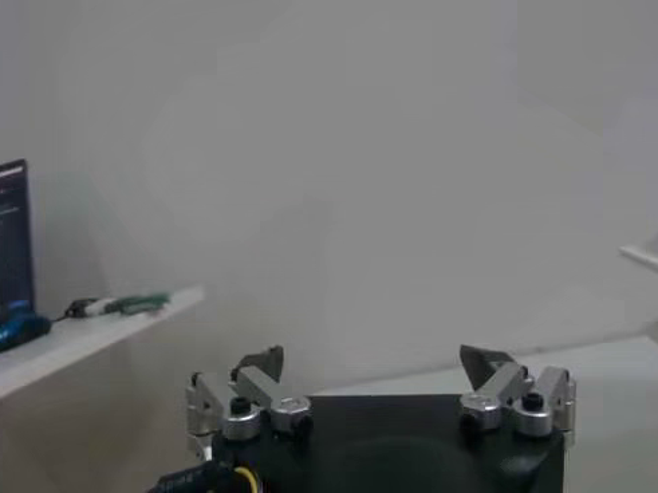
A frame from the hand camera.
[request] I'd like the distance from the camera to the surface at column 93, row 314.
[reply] About 57 cm.
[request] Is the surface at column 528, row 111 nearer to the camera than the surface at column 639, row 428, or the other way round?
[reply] The surface at column 639, row 428.
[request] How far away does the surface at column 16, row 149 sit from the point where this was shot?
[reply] About 79 cm.
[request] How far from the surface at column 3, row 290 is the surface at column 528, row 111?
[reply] About 78 cm.
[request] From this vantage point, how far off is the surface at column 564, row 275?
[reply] About 61 cm.
